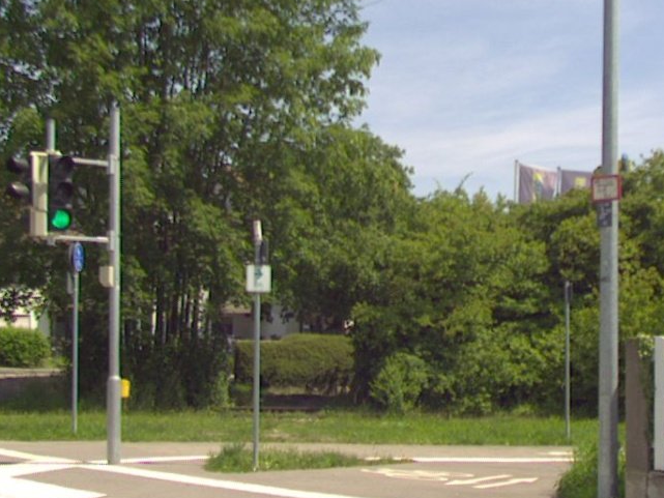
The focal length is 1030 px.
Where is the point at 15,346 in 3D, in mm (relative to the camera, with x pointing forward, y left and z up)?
(44674, 13572, -4109)

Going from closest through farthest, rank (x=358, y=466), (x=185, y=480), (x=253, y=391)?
(x=185, y=480), (x=358, y=466), (x=253, y=391)

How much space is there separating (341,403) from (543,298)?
215 inches

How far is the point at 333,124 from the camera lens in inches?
1100

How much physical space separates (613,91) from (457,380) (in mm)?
14357

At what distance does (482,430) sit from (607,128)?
10834mm

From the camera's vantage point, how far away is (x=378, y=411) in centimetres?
2287

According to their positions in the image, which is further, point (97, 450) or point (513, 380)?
point (513, 380)

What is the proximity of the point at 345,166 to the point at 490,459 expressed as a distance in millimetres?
11409

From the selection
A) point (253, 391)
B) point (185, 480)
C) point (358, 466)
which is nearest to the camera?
point (185, 480)

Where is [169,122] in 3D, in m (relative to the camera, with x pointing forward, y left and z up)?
(21.01, 3.23, 2.45)

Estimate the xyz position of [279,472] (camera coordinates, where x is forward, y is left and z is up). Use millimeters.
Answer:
(11447, 581, -2434)

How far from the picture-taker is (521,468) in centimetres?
1301

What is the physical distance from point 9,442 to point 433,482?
7.18 meters

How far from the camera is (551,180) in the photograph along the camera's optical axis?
39.6 meters

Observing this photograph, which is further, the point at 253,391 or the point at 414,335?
the point at 253,391

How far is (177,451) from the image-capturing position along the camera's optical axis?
1431 cm

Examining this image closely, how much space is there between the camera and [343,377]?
1157 inches

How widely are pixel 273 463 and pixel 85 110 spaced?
10.8 metres

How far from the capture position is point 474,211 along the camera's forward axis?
24.6m

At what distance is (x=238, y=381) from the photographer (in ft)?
95.7

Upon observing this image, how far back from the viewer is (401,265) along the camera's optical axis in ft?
80.9

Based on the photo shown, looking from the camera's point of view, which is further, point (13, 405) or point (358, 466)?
point (13, 405)
